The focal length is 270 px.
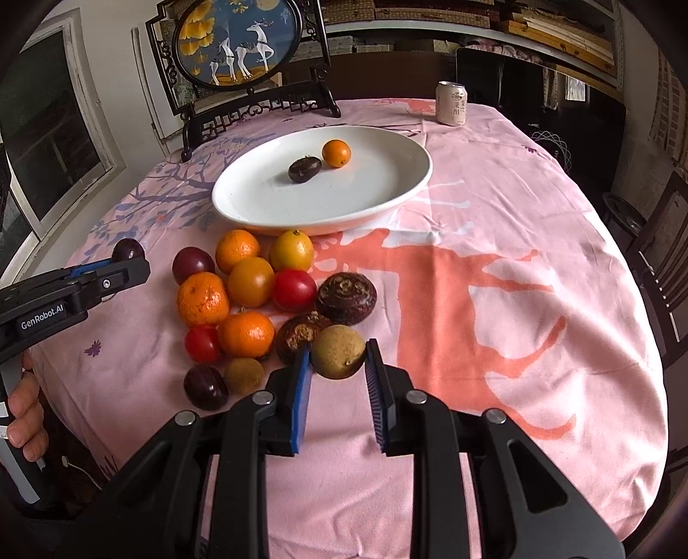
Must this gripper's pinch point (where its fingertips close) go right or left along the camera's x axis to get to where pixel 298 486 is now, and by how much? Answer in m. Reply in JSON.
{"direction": "left", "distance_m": 0.023}

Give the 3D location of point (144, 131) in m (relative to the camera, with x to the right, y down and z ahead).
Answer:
(-1.110, -0.846, 1.007)

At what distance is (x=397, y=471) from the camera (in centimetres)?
10.9

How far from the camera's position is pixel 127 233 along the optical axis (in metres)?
0.329

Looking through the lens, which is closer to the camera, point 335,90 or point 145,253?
point 145,253

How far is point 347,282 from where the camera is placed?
0.585 ft

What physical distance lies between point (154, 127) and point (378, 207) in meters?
1.625

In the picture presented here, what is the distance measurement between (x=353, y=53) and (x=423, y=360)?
4.351 ft

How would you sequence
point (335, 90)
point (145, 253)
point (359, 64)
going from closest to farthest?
point (145, 253) < point (359, 64) < point (335, 90)

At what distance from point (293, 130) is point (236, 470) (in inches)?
21.94

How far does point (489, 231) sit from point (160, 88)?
1.756m

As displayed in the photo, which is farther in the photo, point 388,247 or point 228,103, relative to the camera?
point 228,103

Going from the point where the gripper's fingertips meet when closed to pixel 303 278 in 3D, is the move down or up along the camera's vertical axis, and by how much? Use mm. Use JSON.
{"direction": "up", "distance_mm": 38}

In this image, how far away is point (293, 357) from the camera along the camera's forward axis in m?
0.152

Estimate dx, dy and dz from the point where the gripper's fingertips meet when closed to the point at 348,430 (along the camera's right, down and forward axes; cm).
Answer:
(0.4, 4.8, 0.4)

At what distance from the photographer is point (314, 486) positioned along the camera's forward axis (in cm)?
10.7

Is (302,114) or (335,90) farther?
(335,90)

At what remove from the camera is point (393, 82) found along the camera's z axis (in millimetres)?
949

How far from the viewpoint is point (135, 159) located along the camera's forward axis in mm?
1015

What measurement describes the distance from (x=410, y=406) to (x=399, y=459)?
7.1 centimetres

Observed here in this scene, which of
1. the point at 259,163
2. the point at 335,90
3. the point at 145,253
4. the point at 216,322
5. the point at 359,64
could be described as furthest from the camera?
the point at 335,90

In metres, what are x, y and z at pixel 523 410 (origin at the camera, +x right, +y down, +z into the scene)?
(0.109, 0.077, 0.116)

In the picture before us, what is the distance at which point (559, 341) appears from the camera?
5.45 inches

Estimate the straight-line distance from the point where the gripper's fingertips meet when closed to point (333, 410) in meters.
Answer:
0.042

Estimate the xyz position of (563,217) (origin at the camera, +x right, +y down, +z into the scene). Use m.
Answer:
(0.254, -0.072, 0.215)

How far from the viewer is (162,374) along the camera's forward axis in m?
0.164

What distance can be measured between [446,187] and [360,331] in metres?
0.204
